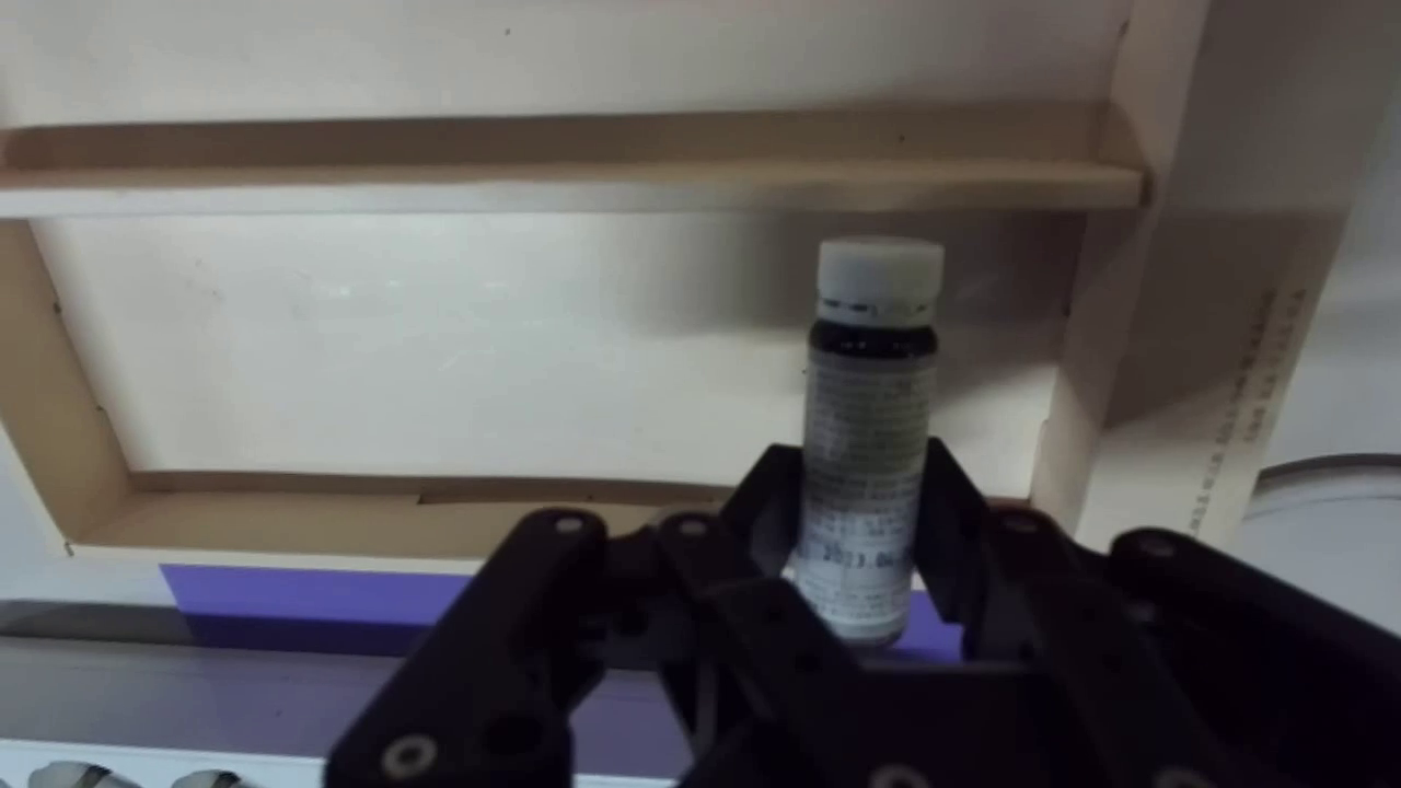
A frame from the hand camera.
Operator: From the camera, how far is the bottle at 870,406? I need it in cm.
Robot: 14.2 centimetres
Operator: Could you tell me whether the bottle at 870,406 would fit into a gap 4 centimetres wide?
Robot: yes
